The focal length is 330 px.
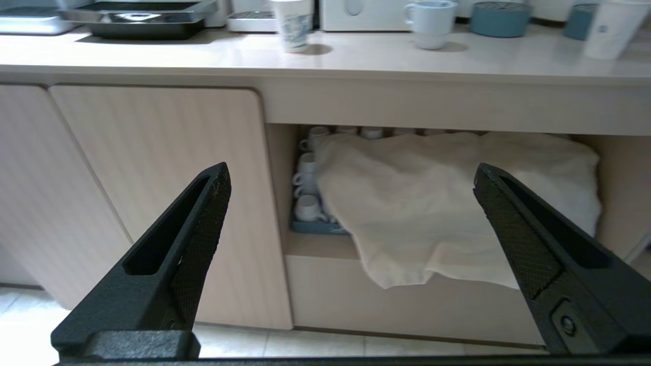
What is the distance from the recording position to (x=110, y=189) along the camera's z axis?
2.500 feet

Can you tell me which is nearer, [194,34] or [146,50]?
[146,50]

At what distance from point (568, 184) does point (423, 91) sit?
1.677 feet

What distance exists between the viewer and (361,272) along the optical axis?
87.5cm

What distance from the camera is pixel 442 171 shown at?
0.81 meters

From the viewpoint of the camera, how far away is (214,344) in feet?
3.55

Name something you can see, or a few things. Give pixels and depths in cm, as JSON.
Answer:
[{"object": "counter", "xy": [356, 56], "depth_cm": 60.1}, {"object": "cream cloth", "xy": [447, 203], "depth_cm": 81.8}]

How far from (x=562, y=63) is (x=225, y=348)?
1164 mm

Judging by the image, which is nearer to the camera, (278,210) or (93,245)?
(278,210)

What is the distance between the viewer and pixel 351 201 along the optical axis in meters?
0.85

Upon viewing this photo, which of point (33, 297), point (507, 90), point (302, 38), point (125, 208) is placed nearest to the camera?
point (507, 90)

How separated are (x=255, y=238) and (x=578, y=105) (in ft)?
2.30

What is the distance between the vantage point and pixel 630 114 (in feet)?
1.81

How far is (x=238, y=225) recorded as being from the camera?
0.79m

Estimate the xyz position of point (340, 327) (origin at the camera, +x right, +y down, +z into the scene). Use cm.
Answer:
(4.6, 46.6, 106.3)

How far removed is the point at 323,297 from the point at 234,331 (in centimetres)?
37.6

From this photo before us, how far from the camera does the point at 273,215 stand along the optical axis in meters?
0.75

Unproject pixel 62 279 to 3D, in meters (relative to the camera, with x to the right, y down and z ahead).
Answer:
(-0.849, 0.312, 1.053)
